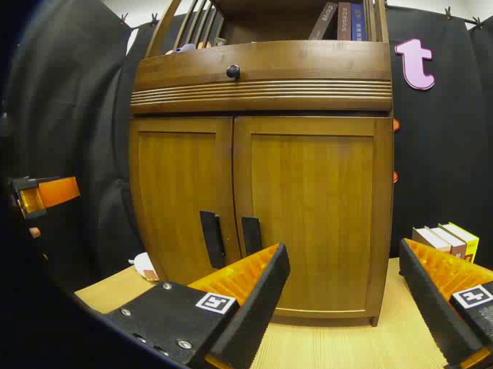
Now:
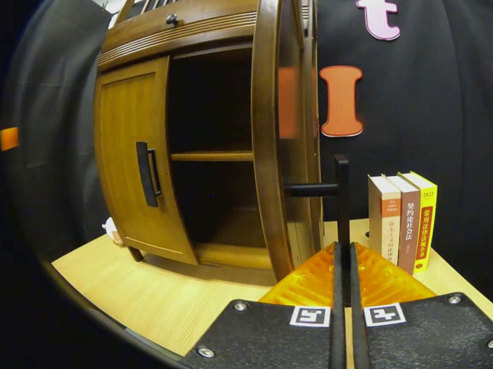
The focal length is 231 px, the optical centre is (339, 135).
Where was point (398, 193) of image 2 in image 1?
[449, 247]
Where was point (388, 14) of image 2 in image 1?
[424, 61]
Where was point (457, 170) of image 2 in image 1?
[480, 215]
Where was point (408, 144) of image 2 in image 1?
[437, 192]
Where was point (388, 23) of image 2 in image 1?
[424, 71]
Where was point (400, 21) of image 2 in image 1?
[433, 68]
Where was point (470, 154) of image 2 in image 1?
[491, 198]
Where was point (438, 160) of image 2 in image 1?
[464, 207]
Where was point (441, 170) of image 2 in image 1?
[466, 216]
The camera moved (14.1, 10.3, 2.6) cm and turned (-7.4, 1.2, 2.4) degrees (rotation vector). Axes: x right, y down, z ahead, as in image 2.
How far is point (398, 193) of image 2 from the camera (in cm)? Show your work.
Match in image 1: (449, 247)
Lens distortion: too large to triangulate
Depth ≈ 46.6 cm
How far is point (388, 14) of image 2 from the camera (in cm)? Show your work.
Match in image 1: (424, 61)
Lens distortion: too large to triangulate
Depth ≈ 97.9 cm
